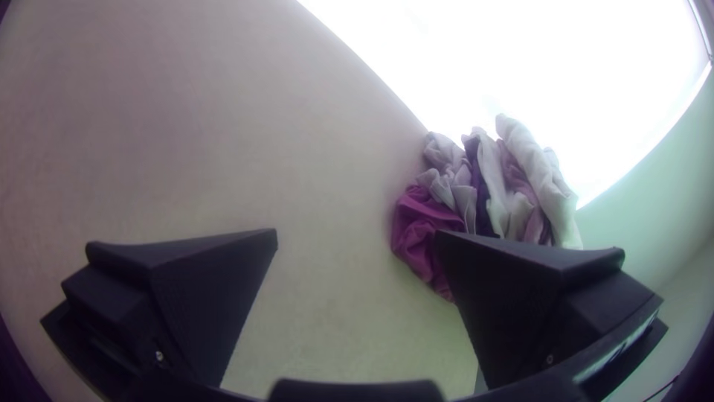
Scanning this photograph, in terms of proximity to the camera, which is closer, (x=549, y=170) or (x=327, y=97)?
(x=549, y=170)

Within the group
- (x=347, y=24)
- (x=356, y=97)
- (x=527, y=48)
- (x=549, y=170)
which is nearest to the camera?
(x=549, y=170)

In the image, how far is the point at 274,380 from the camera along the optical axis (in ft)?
0.360

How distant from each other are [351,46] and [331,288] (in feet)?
1.658

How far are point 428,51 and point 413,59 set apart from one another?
0.151 feet

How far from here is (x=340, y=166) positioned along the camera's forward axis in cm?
26.7

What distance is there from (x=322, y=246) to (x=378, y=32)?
57.3cm

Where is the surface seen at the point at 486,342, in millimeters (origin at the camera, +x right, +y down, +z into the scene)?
(43, 57, 62)

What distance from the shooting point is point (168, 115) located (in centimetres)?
15.6

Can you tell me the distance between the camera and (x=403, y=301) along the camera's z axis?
219mm

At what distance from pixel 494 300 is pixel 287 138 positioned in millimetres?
216

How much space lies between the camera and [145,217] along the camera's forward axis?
0.368 feet

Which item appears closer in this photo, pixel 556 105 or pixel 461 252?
pixel 461 252

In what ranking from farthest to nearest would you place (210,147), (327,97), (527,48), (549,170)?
(527,48) → (327,97) → (549,170) → (210,147)

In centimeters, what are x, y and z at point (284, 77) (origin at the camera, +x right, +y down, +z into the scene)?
(-8.9, -11.2, 28.7)

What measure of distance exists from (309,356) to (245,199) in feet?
0.393

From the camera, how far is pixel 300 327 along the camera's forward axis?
0.474 ft

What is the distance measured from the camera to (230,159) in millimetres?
180

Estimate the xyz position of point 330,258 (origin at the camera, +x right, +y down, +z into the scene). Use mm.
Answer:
(-22, 70, 195)

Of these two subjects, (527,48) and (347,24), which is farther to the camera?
(347,24)

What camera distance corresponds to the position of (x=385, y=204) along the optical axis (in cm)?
28.5

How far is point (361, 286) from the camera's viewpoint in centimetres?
19.8

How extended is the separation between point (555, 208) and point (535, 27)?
51.8 cm
